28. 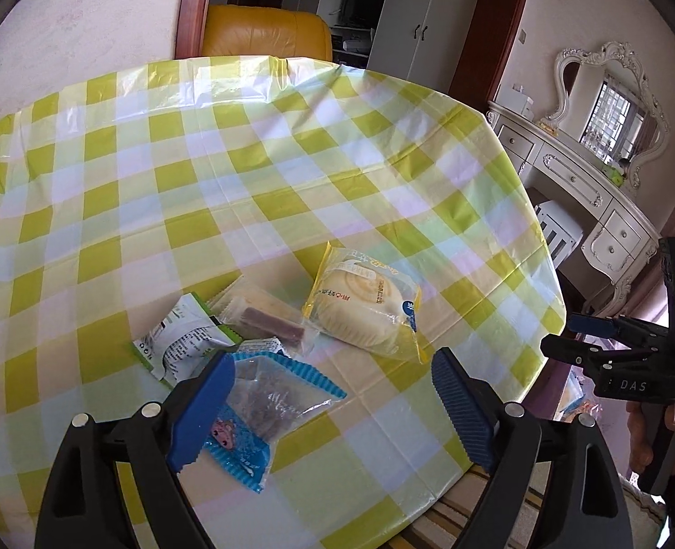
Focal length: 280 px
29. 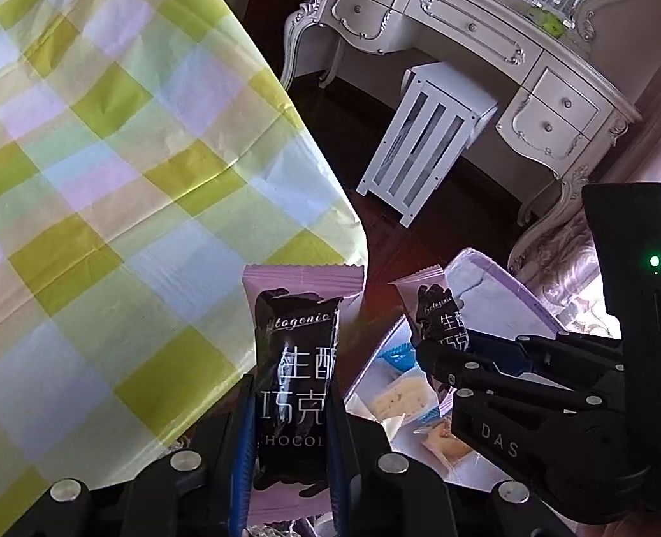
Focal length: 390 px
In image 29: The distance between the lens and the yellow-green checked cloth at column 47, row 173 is 22.3 cm.
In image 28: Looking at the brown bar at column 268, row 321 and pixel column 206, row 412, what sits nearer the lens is pixel column 206, row 412.
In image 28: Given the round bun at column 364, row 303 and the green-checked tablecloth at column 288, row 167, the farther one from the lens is the green-checked tablecloth.
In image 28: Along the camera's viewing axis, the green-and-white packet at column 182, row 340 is 16.1 cm out.
